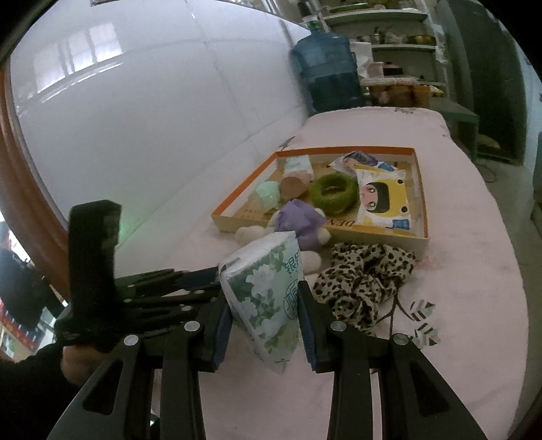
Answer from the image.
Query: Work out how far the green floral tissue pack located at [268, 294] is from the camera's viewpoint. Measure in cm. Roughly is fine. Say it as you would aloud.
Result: ten centimetres
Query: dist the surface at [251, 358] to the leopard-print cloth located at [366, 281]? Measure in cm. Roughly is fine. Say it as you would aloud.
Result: twelve centimetres
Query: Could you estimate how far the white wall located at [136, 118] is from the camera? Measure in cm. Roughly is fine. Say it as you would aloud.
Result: twenty-seven centimetres
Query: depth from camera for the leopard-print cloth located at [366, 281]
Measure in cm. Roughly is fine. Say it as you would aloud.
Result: sixteen centimetres
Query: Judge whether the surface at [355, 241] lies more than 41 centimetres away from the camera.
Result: nope
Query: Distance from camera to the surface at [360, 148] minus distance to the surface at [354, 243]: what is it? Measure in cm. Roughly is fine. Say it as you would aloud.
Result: fourteen centimetres
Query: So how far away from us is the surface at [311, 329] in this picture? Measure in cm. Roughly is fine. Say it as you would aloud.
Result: eight centimetres
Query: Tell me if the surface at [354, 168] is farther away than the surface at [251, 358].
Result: yep
